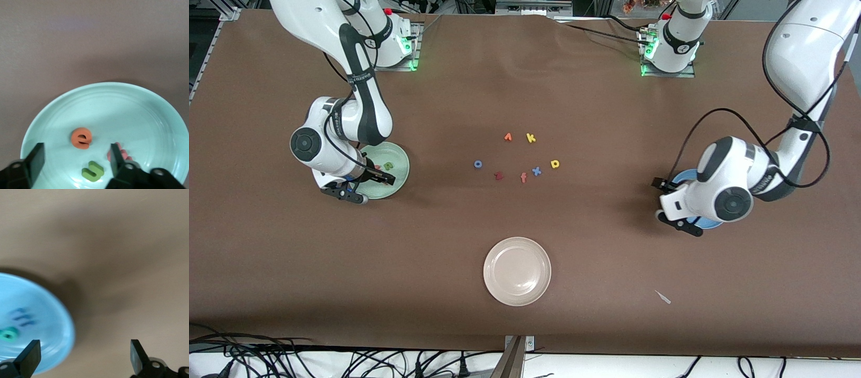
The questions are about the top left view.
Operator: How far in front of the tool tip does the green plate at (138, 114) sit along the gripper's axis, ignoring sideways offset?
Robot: 21 millimeters
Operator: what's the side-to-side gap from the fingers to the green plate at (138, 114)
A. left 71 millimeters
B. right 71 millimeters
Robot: B
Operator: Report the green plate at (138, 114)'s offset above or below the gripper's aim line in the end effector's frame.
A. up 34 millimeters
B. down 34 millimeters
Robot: A
